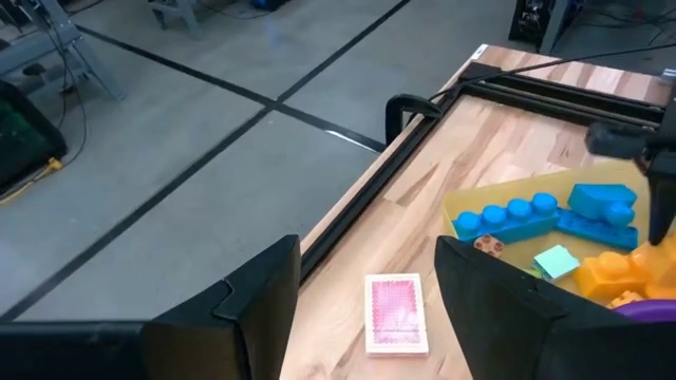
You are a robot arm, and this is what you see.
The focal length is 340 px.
For the point at (x=364, y=159) versus the point at (x=22, y=17), closer to the camera is the point at (x=364, y=159).
The vector from the point at (x=548, y=134) to the point at (x=339, y=128) has a length of 1.52 meters.
Between the point at (x=548, y=134) and the point at (x=177, y=140), the object deeper in the scene is the point at (x=177, y=140).
